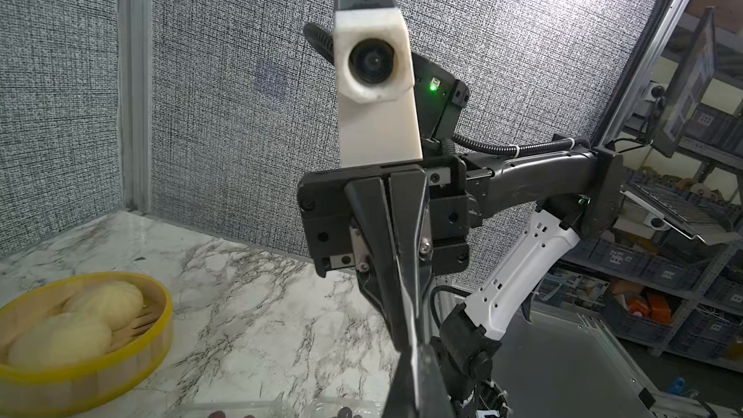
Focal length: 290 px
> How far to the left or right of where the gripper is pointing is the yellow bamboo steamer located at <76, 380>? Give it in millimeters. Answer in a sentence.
The side offset from the fingertips to the yellow bamboo steamer located at <76, 380> works out to 354 mm to the left.
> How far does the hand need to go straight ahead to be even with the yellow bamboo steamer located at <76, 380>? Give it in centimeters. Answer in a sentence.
In the gripper's forward direction, the gap from the tips to the yellow bamboo steamer located at <76, 380> measures 12.9 cm.
